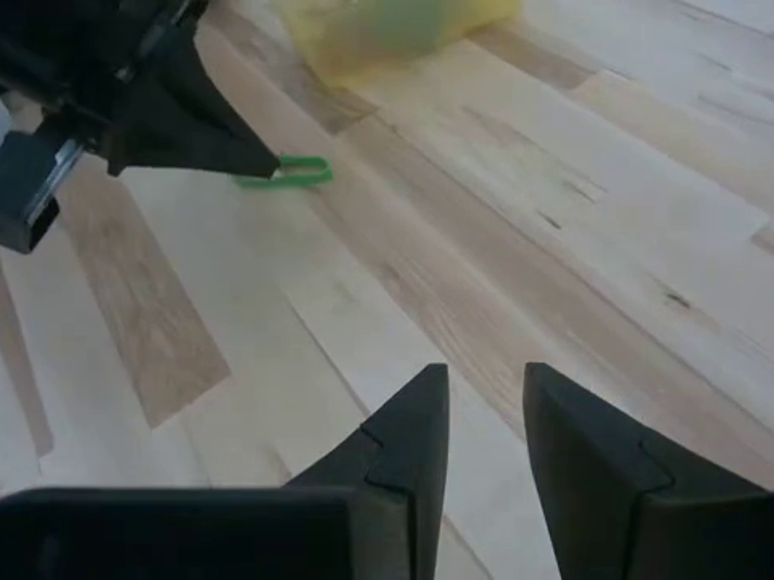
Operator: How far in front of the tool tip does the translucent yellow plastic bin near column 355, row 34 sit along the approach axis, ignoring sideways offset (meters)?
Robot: 0.306
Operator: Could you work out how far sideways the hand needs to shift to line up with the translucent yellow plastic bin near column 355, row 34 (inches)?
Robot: 2.7 to the left
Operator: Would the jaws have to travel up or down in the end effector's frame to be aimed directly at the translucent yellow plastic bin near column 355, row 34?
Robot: up
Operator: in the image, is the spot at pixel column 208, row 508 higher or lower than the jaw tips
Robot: lower
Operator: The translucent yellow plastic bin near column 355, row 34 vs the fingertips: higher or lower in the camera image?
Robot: higher
